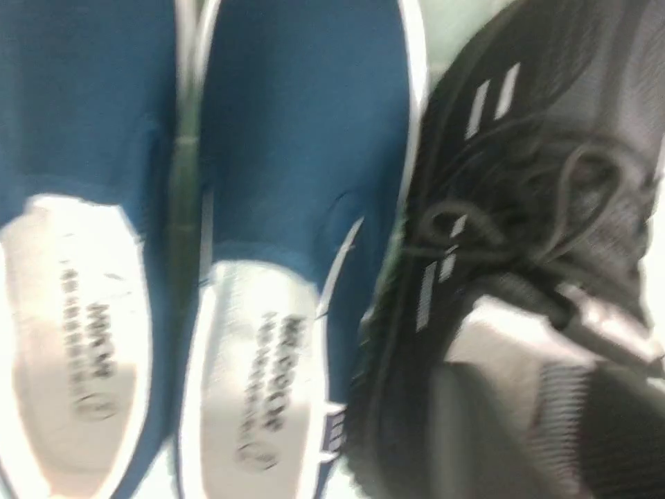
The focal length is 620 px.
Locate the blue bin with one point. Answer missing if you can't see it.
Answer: missing
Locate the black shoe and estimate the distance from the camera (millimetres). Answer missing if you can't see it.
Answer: (538, 172), 234 mm
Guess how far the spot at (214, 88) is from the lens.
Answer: 240 mm
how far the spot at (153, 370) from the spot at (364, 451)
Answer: 91 mm
